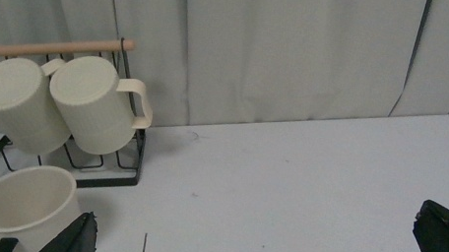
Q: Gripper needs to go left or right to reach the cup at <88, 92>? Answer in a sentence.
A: For alignment with the cup at <88, 92>, the direction of travel is left.
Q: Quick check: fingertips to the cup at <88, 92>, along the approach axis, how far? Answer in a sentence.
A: In the gripper's forward direction, the gap from the tips to the cup at <88, 92> measures 12.2 inches.
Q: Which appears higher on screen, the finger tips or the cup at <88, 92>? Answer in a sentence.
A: In the photo, the cup at <88, 92> appears higher than the finger tips.
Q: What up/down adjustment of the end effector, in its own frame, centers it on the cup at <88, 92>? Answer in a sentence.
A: The up/down move of the end effector in its own frame that lines it up with the cup at <88, 92> is 4.4 inches down.
